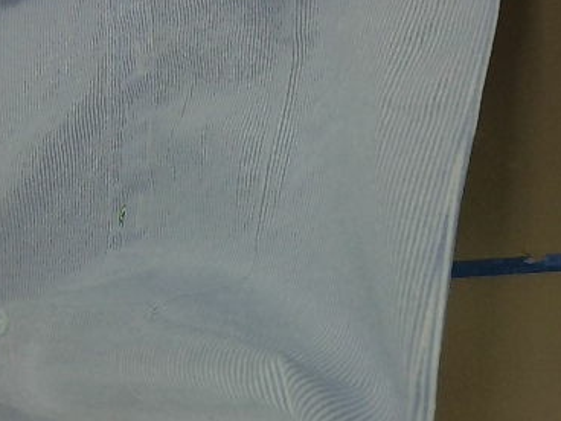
Prompt: Would you say point x=429, y=182 or point x=95, y=118 is farther from the camera?
Response: Point x=95, y=118

Prompt: Depth of point x=325, y=385 from the viewer? Don't use digits.
Response: Twenty-five centimetres

Prompt: How far away does point x=305, y=368 sit from the point where this was shot? Don't use digits.
Response: Twenty-seven centimetres

Prompt: depth check: point x=256, y=305 vs point x=16, y=209, which is farther
Response: Point x=16, y=209

Prompt: For this image, determine the depth of point x=458, y=40. Don't use digits.
Response: Thirty centimetres

Prompt: Not the pixel distance, the real one: how far is point x=325, y=385 from point x=458, y=40? Don't use digits.
Response: Sixteen centimetres

